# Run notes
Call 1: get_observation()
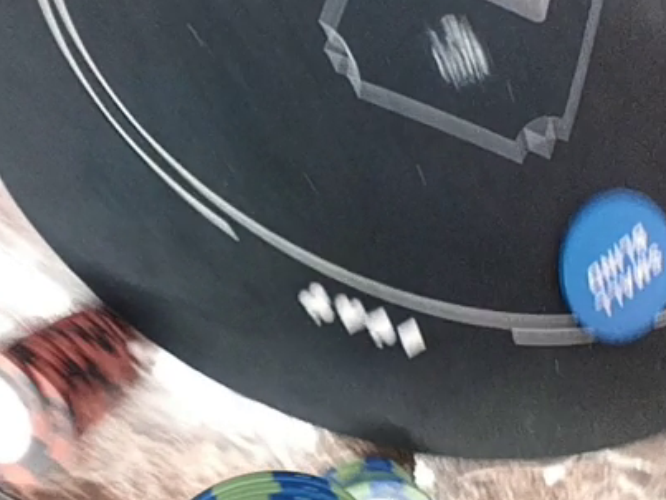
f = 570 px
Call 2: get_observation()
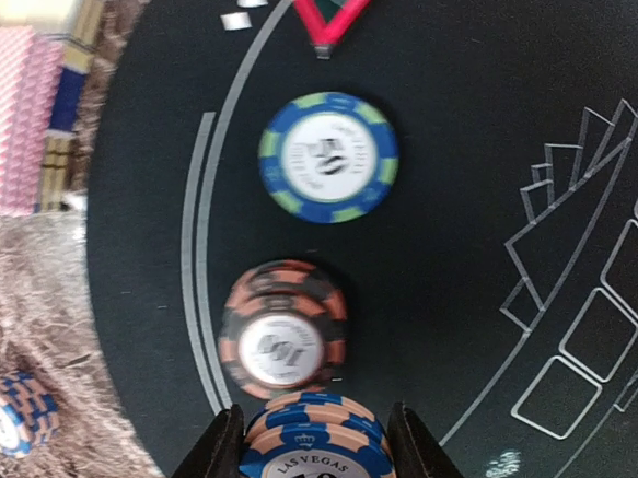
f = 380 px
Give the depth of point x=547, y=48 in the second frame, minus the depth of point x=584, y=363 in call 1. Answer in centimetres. -6.7 cm
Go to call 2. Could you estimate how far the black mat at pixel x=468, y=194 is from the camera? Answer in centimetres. 12.6 cm
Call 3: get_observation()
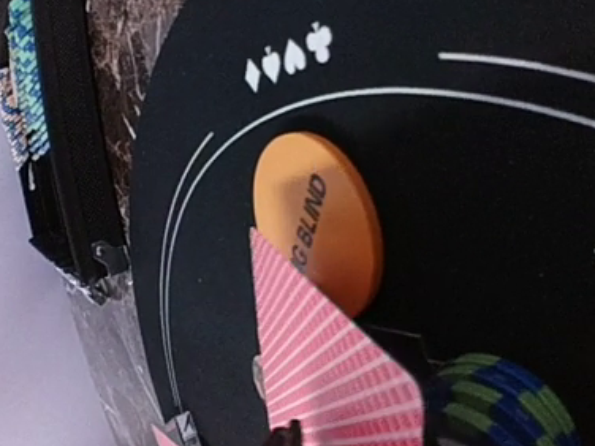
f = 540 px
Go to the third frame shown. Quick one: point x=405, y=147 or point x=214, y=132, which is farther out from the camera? point x=214, y=132
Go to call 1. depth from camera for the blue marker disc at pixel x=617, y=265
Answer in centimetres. 17.8 cm
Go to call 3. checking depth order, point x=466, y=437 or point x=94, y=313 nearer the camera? point x=466, y=437
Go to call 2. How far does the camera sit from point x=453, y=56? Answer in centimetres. 11.9 cm
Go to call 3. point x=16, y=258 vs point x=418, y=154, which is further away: point x=16, y=258
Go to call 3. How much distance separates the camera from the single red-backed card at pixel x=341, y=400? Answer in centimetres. 9.2 cm
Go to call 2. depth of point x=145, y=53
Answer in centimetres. 11.7 cm
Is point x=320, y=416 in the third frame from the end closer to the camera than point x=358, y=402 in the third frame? no
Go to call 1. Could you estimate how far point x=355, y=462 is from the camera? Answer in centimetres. 18.2 cm
